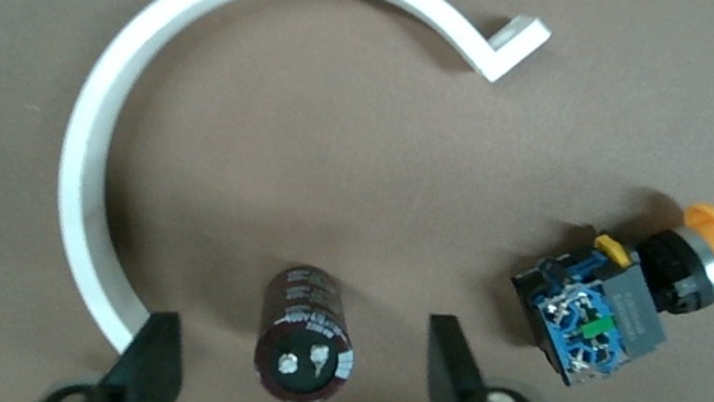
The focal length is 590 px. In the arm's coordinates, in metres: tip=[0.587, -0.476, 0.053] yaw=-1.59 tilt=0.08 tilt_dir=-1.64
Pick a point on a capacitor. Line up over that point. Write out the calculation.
Capacitor: at (302, 332)
Going straight down, the gripper lands at: (302, 344)
Gap right in the picture ≈ 0.000 m
Gap up in the picture ≈ 0.003 m
Picture right, in the arm's axes = (cos(yaw), sin(yaw)) = (cos(-1.59), sin(-1.59)) = (-0.019, -1.000)
Picture up, in the arm's axes = (-sin(yaw), cos(yaw)) = (1.000, -0.019)
Move = gap right * picture right + gap up * picture up = 0.000 * (-0.019, -1.000) + 0.003 * (1.000, -0.019) = (0.003, 0.000) m
Target = tip + move = (0.587, -0.476) + (0.003, 0.000) = (0.590, -0.476) m
Distance to move = sqrt(0.003^2 + 0.000^2) = 0.003 m
Already lined up (within 0.02 m)? 0.003 < 0.02, so yes
